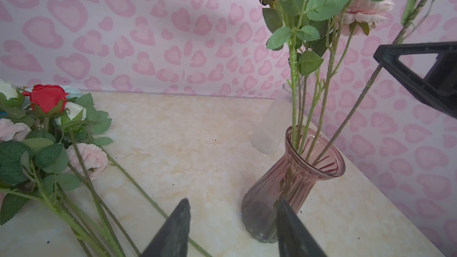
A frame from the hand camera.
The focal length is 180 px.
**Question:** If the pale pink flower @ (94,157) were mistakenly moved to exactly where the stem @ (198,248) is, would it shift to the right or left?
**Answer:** right

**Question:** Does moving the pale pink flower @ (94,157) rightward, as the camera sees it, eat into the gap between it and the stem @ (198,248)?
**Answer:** yes

